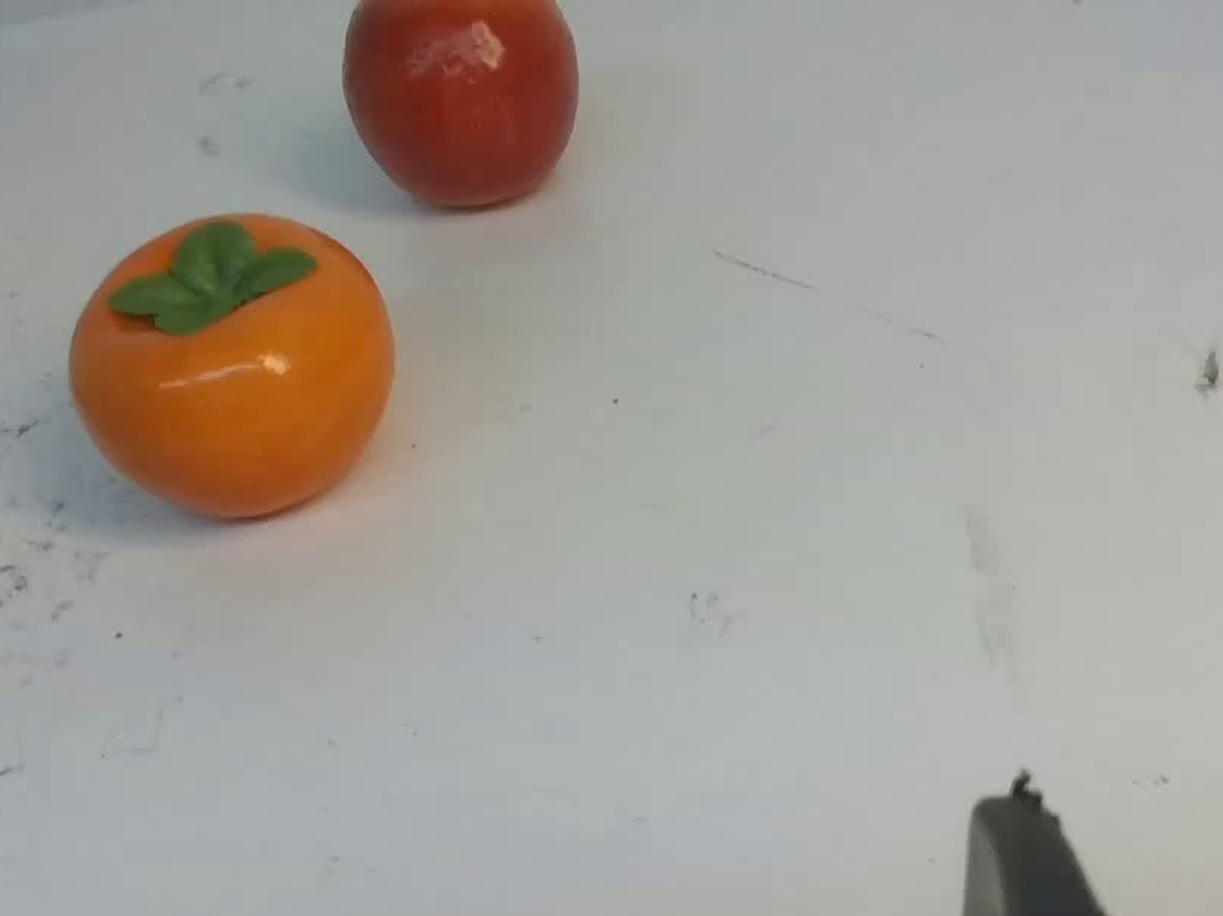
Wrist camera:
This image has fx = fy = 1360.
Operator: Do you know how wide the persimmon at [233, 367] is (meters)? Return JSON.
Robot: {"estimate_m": 0.082}
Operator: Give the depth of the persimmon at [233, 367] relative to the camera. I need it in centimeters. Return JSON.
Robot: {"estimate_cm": 33.5}
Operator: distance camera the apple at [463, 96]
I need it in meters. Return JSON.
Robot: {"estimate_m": 0.449}
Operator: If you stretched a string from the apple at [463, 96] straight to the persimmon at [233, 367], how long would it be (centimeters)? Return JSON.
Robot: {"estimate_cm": 16.1}
